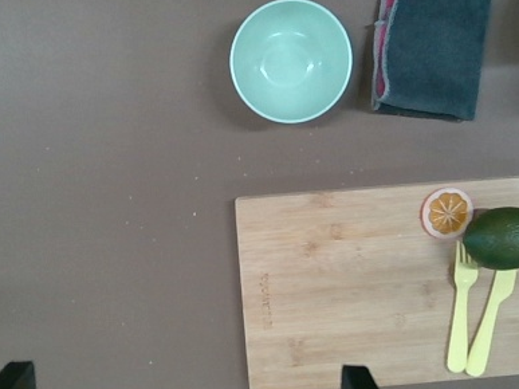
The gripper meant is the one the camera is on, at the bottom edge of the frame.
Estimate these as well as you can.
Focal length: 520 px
distance camera to the green bowl near x=291, y=52 (cm): 54
the green bowl near x=291, y=52 offset from gripper (L/R) (cm; use signs: + is right): +8
